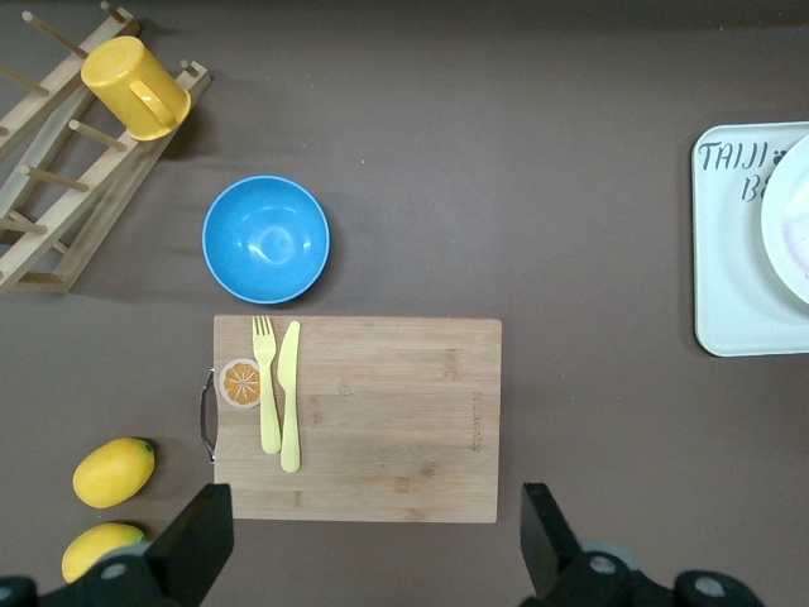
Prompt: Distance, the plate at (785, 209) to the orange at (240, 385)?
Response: It's about 66.3 cm.

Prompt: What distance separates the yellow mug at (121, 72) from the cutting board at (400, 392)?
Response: Somewhere around 41.9 cm.

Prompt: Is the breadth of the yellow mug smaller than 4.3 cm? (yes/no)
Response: no

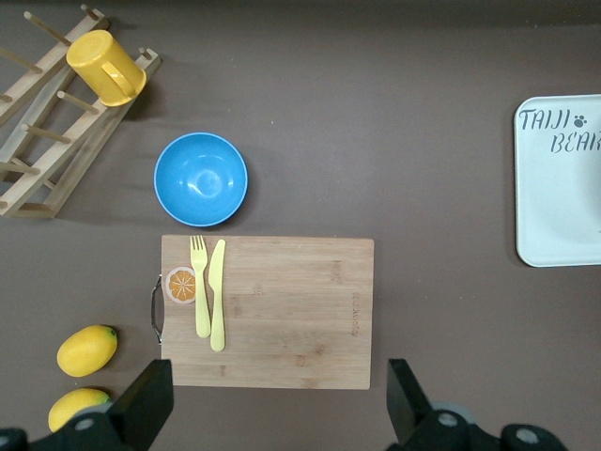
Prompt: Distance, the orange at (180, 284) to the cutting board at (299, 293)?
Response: It's about 18.3 cm.

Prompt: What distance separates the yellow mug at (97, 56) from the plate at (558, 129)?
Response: Somewhere around 67.5 cm.

